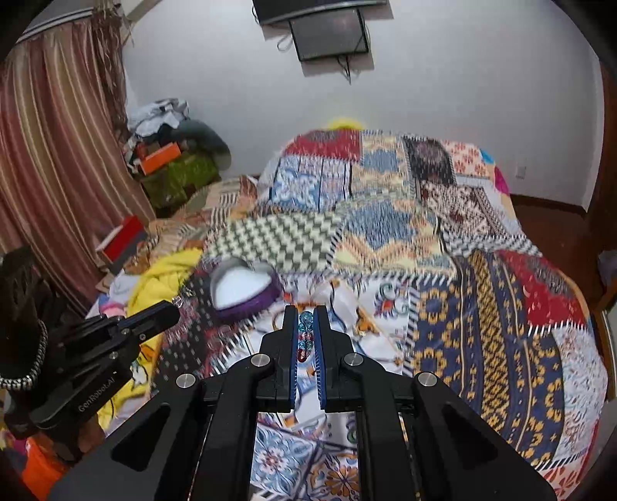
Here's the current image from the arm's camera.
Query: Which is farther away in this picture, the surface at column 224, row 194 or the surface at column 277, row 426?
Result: The surface at column 224, row 194.
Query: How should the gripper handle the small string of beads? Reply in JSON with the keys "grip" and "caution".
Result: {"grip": "gentle pinch", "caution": "avoid pulling hard, as the string could snap"}
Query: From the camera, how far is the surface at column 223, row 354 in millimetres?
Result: Approximately 257 mm.
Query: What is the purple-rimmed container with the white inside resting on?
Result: the patchwork bedspread
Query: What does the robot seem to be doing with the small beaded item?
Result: picking up or moving it
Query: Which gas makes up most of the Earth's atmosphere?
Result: nitrogen
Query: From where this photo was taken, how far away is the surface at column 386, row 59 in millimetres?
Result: Approximately 918 mm.
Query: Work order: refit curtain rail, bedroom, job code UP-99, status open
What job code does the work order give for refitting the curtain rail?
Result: The job code is UP-99.
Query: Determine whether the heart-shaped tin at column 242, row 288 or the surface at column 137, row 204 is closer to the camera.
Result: The heart-shaped tin at column 242, row 288.
